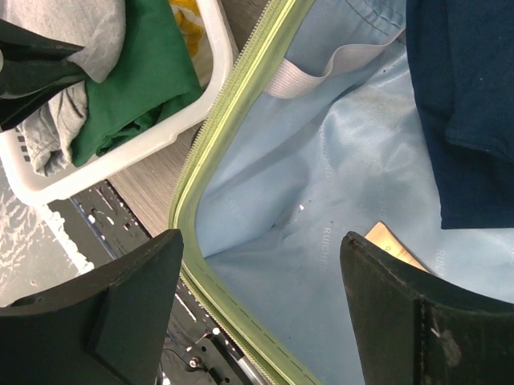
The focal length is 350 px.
Prompt: Robot, how far forward along the gripper's axis is the navy garment at pixel (509, 56) from your fingertips, in inches? Digits only.
Response: 3.8

Prompt: How far must I push the gripper forward so the fingertips line up with the grey garment at pixel (83, 23), in inches? Digits only.
Response: 6.6

Prompt: Tell me whether the grey garment at pixel (83, 23) is left or right of the end effector.
Response: left

Prompt: Where does the navy garment at pixel (509, 56) sit, left or right, with respect to the gripper?
Response: right

